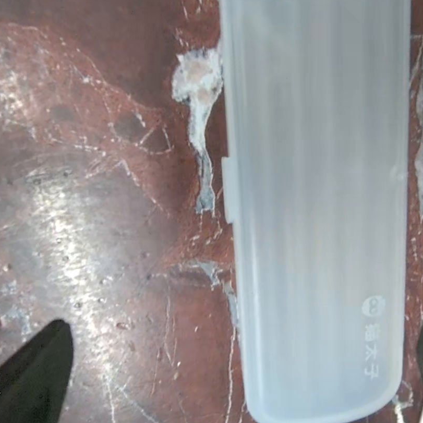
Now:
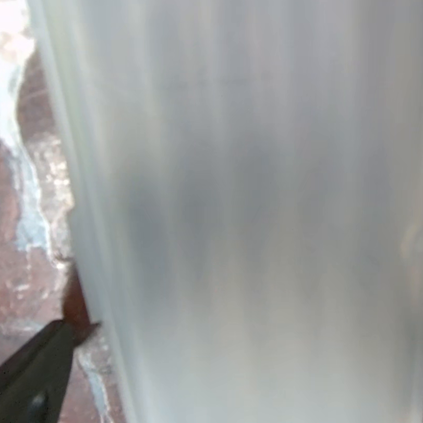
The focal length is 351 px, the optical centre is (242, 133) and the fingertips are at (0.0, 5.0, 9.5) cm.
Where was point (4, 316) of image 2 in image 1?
[182, 258]
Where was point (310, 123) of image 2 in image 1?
[341, 120]
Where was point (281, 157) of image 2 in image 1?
[328, 138]
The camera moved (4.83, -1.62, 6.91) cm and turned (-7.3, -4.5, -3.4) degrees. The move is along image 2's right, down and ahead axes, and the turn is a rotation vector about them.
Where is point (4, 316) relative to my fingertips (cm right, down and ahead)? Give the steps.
Same point in image 1: (182, 258)
Lens distortion: small
Corrected for the turn = (182, 258) rotated by (7.3, 4.5, 3.4) degrees = (206, 206)
Disparity in x = 206 - 4 = 202 px
Pixels from centre = 206 - 242 = -36 px
Depth = (focal length * move right - pixels from centre * move ahead) / disparity = (351 * 4.83 - (-36) * 6.91) / 202 = (1695.33 - (-248.76)) / 202 = 1944.09 / 202 = 9.6 cm
Right of the camera ~ -6.6 cm
Down from the camera ~ 4.7 cm
From the fingertips = (right, down, depth) - fingertips = (-6.6, 4.7, 9.6) - (0.0, 5.0, 9.5) = (-6.6, -0.3, 0.1) cm
Between the fingers? no
